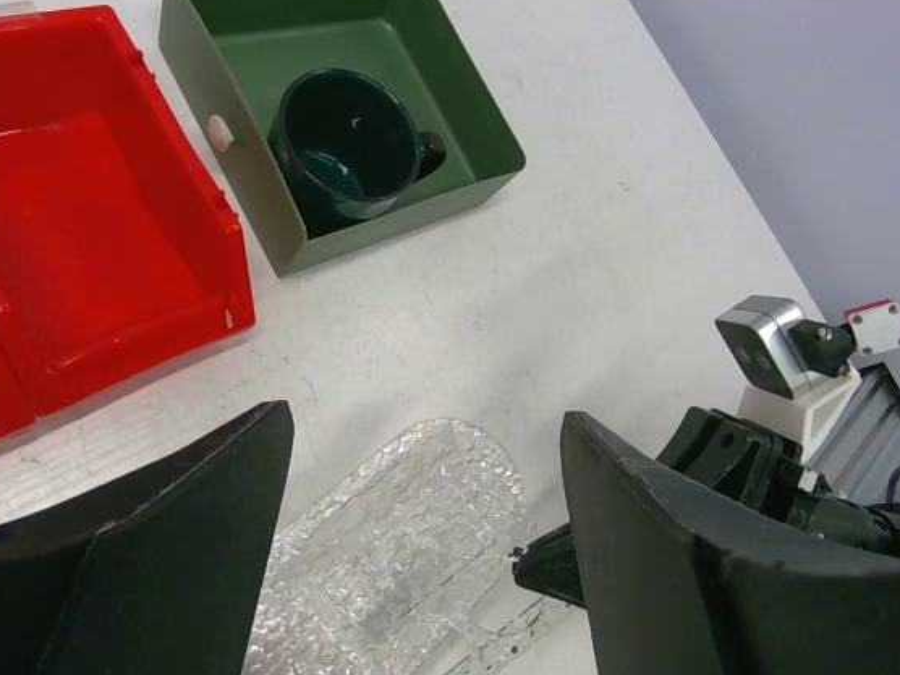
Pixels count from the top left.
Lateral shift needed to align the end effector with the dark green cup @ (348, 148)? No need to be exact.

Left: 65mm

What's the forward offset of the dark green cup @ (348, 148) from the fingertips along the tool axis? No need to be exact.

294mm

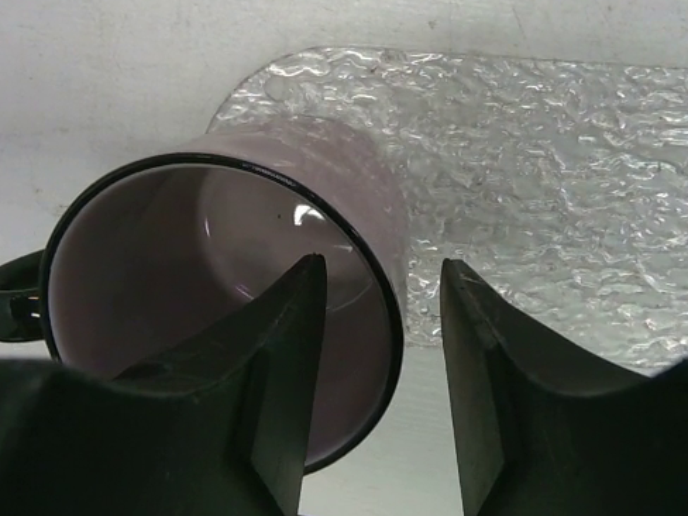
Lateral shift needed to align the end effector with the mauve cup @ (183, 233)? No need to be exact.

Left: 68mm

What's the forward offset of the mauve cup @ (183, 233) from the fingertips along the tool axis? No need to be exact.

32mm

